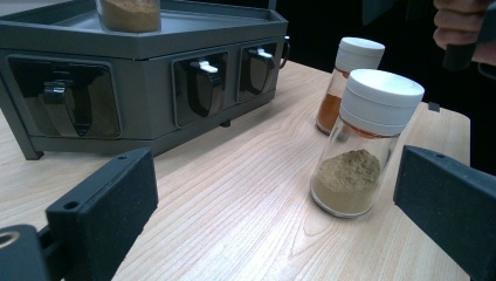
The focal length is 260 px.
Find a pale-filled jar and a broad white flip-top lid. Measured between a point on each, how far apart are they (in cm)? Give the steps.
Pale-filled jar: at (126, 15), depth ~ 25.5 cm
Broad white flip-top lid: at (360, 52), depth ~ 34.8 cm
Difference in the image plane ~ 27.7 cm
Depth difference = 34.8 - 25.5 = 9.3 cm
Distance = sqrt(difference in the image plane**2 + depth difference**2) = sqrt(27.7**2 + 9.3**2) = 29.2 cm
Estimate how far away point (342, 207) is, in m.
0.263
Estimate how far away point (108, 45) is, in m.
0.246
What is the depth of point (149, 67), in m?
0.263
